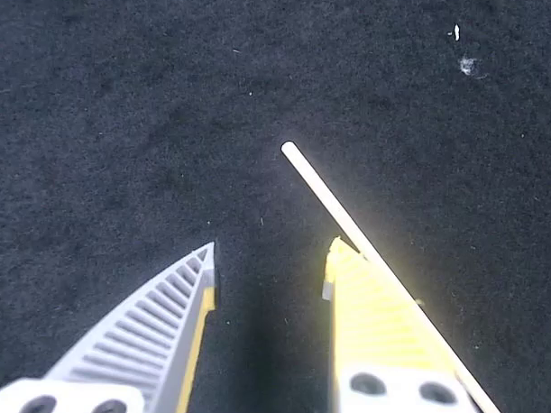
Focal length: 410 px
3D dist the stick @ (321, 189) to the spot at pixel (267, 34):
6.9cm
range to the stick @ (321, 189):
16.9cm
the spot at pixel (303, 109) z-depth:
17.1cm
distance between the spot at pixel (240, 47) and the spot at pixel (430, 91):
8.5cm
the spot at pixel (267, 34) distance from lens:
17.0cm
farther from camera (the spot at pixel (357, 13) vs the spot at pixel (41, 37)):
The spot at pixel (357, 13)
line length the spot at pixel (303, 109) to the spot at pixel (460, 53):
7.8cm
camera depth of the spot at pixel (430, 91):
18.2cm
